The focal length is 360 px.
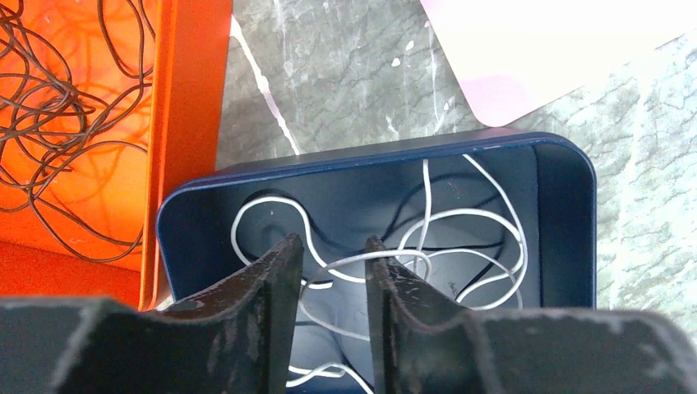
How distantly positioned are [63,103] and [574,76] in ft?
0.904

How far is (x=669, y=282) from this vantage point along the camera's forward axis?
0.200 meters

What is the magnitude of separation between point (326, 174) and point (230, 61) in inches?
3.16

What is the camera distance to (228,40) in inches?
7.41

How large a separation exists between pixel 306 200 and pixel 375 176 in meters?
0.041

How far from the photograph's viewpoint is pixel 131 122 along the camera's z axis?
0.662 ft

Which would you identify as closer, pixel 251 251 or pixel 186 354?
pixel 186 354

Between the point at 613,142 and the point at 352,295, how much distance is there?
16.7cm

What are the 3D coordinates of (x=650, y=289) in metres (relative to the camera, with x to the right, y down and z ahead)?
(0.174, 0.052, 0.202)

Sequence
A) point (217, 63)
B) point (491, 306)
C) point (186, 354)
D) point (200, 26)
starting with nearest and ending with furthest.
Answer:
1. point (186, 354)
2. point (200, 26)
3. point (217, 63)
4. point (491, 306)

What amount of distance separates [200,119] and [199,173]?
0.029 metres

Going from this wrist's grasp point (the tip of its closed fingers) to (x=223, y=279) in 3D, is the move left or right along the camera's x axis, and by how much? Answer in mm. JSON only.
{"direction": "left", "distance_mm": 27}

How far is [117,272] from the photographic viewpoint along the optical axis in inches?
8.50

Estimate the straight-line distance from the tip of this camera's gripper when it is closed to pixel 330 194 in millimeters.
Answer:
56

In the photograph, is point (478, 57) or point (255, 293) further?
point (478, 57)

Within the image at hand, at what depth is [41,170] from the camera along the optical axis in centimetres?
19.9

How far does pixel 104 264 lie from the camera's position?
22.3 centimetres

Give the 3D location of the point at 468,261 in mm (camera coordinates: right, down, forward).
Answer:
(69, 36, 203)

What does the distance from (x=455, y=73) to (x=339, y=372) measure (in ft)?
0.632

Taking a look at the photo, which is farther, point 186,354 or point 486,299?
point 486,299

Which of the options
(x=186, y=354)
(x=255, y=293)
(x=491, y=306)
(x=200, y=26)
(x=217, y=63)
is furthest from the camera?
(x=491, y=306)

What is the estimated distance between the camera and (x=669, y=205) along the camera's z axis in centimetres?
19.0

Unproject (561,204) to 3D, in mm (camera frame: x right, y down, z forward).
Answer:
(100, 3, 164)

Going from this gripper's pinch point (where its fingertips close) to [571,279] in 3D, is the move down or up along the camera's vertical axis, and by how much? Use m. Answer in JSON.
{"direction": "down", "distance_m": 0.020}

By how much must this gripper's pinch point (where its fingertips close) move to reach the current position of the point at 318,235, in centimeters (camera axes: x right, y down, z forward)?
(-1.1, 0.4, 5.9)

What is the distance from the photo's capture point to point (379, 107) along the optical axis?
0.191 metres

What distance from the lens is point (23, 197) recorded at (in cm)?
21.7
